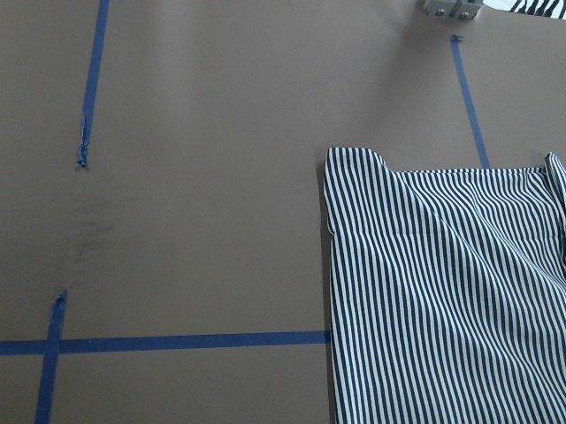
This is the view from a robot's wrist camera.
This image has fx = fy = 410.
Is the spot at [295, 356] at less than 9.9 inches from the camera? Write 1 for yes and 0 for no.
0

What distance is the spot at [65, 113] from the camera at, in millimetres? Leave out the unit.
374

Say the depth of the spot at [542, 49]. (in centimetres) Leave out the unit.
52

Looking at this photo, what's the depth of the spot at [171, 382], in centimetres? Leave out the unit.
31

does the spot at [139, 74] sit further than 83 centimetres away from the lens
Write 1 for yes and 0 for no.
0

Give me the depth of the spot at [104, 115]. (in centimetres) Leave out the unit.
38

